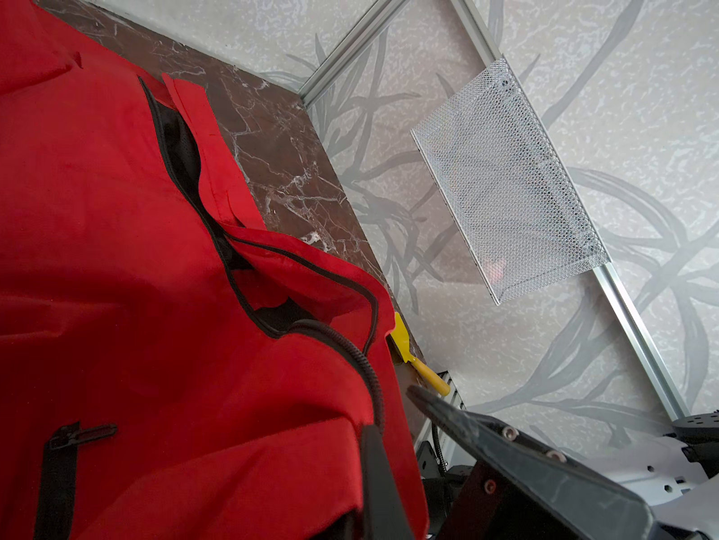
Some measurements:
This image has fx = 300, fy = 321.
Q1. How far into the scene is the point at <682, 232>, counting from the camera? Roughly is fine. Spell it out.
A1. fifty centimetres

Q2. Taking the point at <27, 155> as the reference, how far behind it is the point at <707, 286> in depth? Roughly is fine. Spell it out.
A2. twenty-eight centimetres

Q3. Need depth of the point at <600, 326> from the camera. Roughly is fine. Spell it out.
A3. fifty-seven centimetres

